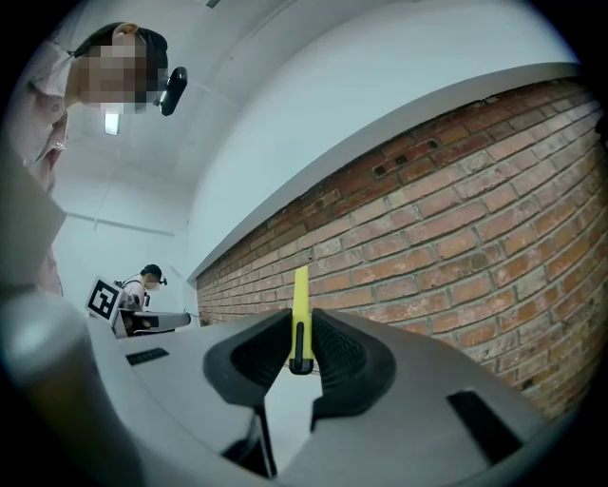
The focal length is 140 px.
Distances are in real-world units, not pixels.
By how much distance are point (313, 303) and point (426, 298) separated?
0.349 metres

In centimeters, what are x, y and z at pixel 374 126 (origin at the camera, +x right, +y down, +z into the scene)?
(18.3, -30.5, 29.8)

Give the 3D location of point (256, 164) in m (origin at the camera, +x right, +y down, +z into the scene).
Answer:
(-0.244, -0.378, 0.634)

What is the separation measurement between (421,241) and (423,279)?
0.315 ft

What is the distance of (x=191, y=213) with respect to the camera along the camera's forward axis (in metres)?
1.882

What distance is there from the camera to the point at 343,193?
0.474m

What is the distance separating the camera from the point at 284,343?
3.65 inches

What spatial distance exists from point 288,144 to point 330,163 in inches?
8.20

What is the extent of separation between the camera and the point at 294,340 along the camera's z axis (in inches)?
3.83

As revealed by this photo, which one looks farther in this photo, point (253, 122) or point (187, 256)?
point (187, 256)

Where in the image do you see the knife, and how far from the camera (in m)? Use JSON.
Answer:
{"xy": [300, 305], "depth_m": 0.114}

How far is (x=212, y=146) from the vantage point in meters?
1.625

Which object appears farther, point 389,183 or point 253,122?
point 253,122

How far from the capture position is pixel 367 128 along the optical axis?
0.306m

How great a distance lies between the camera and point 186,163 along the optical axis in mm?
1709

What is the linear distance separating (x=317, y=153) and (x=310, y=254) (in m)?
0.340

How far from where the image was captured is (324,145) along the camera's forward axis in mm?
375

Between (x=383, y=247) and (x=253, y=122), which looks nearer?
(x=383, y=247)
